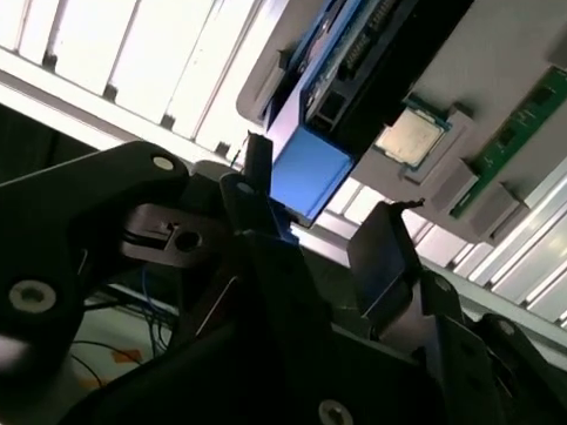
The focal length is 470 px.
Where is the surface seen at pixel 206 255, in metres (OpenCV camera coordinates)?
(-0.018, 0.010, 0.106)

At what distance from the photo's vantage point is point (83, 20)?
0.278 m

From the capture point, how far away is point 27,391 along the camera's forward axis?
0.064m

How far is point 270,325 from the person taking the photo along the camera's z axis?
0.239 feet

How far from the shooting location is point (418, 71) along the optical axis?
138mm

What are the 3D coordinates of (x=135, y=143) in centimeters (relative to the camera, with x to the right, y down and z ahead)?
(-3.4, -1.6, 10.8)

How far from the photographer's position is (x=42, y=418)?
2.42 inches

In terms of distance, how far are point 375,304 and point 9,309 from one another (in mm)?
86

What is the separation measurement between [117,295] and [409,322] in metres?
1.248

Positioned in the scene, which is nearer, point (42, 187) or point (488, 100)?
point (42, 187)

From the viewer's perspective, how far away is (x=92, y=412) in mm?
57

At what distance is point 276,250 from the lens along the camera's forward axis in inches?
3.56

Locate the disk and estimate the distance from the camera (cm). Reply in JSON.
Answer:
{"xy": [378, 39], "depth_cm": 13.4}

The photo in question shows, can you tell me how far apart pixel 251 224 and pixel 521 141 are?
0.765 ft

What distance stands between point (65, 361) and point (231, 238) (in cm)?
4.0

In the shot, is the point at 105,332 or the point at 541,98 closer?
the point at 541,98

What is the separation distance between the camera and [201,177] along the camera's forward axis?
0.113m

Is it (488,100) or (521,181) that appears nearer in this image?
(488,100)
